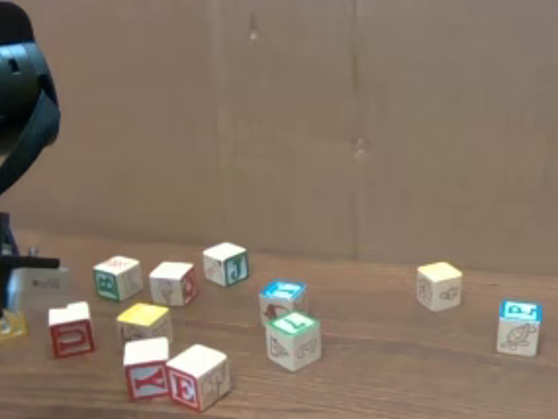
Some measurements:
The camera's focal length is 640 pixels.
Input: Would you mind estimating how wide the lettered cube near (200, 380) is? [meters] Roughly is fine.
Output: ~0.05 meters
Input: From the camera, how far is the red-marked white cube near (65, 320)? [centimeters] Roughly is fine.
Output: ~48 centimeters
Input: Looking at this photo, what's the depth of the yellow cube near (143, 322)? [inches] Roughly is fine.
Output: ~19 inches
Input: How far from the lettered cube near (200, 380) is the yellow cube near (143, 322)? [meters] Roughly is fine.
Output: ~0.09 meters
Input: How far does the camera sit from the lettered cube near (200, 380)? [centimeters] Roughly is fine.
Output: ~42 centimeters
